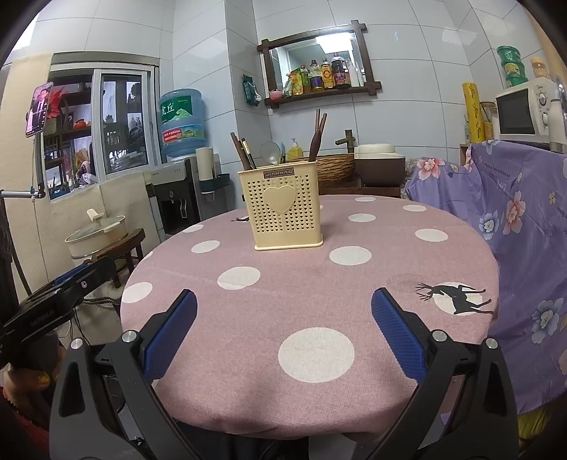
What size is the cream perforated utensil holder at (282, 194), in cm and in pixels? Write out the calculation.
True span ≈ 15.5 cm
Edge pixels: (276, 165), (285, 248)
Apparent span = √((285 − 276)² + (248 − 165)²) = 83 px
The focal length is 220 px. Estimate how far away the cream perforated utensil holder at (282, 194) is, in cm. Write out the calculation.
Depth = focal length × true span / apparent span = 220 × 15.5 / 83 = 41.1 cm
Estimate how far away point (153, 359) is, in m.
0.061
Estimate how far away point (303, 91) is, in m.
1.175
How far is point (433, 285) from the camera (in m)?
0.230
